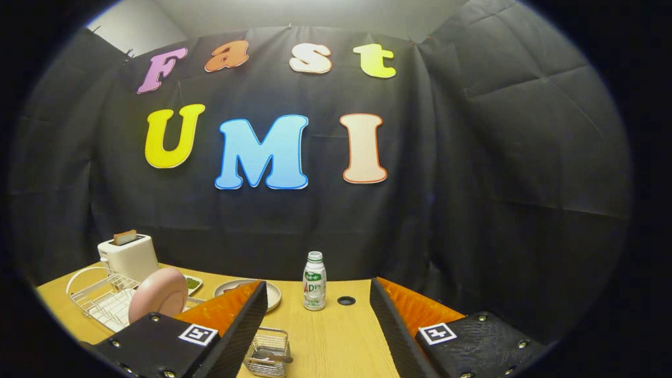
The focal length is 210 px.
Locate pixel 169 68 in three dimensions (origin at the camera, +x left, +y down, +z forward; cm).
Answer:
(81.2, -71.8, 64.7)

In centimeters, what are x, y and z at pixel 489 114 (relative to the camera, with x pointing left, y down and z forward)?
(-52.4, -29.6, 54.3)

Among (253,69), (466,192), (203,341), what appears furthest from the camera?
(253,69)

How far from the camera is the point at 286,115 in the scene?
28.65 inches

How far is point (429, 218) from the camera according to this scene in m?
0.793

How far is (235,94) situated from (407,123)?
2.293 feet

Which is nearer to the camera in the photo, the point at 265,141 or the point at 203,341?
the point at 203,341

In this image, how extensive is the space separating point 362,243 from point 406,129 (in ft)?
1.728

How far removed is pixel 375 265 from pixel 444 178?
18.37 inches

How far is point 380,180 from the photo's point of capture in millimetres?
763

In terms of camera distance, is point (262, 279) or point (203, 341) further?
point (262, 279)

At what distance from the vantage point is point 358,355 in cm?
30.1

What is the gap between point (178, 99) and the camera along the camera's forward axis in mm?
665

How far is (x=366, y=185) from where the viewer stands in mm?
755

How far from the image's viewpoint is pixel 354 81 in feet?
2.546

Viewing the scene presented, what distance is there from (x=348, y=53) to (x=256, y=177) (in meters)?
0.741

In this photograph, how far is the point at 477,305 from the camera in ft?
1.647

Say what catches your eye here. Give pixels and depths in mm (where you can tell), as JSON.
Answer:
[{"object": "small bottle", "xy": [313, 280], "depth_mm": 473}, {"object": "wooden table", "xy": [342, 358]}, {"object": "white toaster", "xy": [128, 256]}, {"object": "white dish rack", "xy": [101, 295]}, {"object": "shallow dish", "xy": [271, 293]}, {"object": "pink plate", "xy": [158, 293]}]
